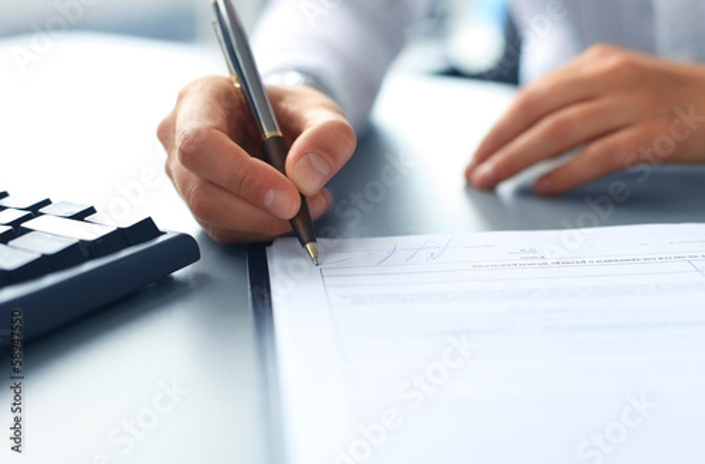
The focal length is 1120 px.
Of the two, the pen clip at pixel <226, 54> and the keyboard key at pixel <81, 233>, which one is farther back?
The pen clip
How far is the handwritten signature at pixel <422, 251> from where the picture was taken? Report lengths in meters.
About 0.424 m
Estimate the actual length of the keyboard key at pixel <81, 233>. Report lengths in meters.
About 0.037 m
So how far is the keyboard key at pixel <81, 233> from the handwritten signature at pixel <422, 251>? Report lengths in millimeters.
About 126 mm
